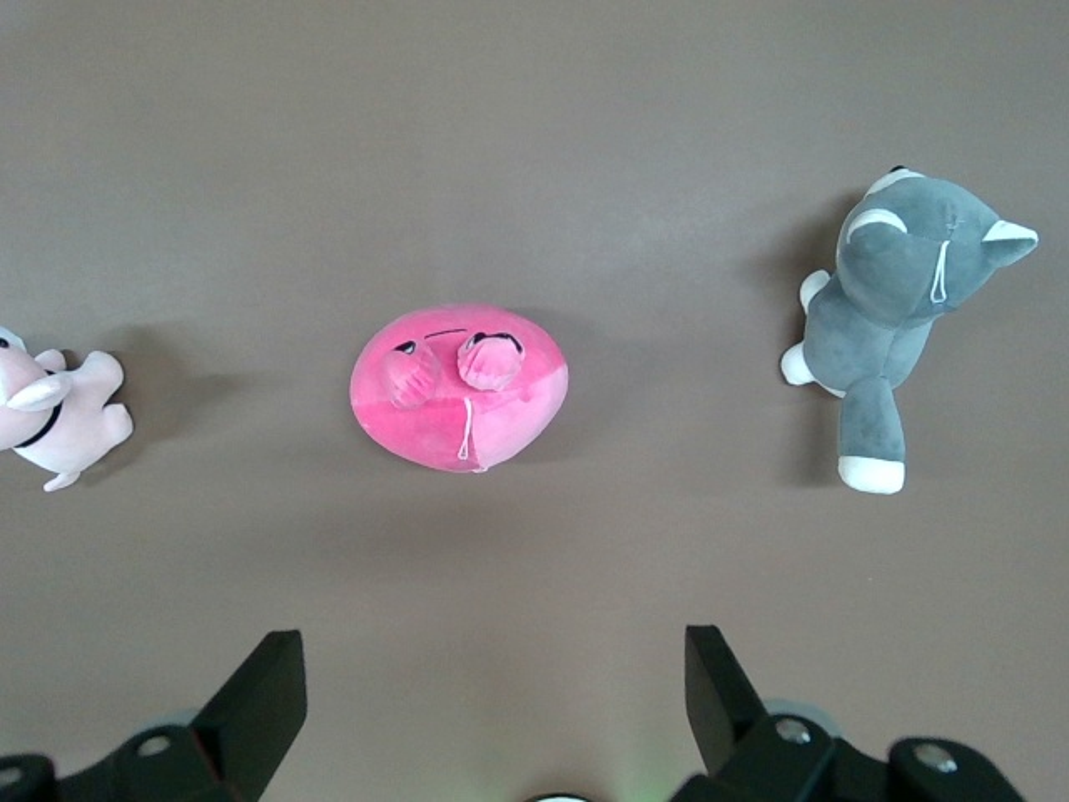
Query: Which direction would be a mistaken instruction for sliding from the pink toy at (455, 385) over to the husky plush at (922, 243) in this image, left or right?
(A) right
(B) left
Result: B
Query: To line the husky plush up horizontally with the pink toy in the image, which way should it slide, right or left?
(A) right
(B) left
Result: B
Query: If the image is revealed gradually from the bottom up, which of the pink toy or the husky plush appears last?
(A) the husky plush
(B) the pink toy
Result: A
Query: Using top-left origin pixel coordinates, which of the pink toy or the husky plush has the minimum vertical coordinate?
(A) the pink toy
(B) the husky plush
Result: B
